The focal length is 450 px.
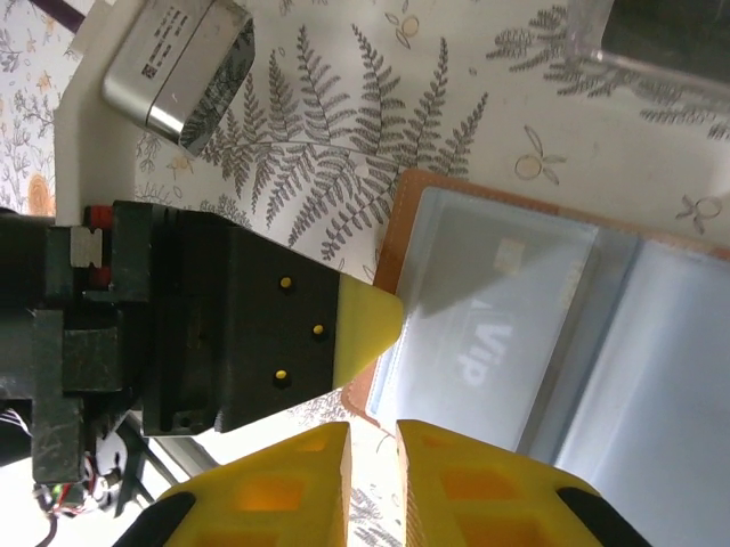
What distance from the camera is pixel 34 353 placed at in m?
0.096

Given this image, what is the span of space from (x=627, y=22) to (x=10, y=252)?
17.6cm

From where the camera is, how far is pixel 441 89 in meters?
0.166

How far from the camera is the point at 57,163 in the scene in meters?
0.109

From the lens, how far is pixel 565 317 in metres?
0.137

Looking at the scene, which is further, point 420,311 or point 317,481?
point 420,311

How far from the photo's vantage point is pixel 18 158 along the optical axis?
0.380 metres

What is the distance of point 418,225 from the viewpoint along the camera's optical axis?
0.165 meters

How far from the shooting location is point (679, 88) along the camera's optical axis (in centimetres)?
12.6

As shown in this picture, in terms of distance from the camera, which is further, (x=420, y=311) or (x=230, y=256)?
(x=420, y=311)

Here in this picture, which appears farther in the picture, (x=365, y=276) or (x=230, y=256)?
(x=365, y=276)

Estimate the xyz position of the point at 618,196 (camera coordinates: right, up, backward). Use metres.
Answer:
(0.077, 0.024, -0.137)

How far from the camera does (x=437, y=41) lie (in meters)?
0.166

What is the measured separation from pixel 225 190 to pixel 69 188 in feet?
0.419

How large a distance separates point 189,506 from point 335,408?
0.482 feet

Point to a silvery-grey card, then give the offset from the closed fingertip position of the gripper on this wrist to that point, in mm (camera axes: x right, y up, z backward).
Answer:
[485,325], offset (39, 18, -58)

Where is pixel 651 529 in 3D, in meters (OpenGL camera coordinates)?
(0.082, -0.074, -0.127)

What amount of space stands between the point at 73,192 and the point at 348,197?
0.106 m
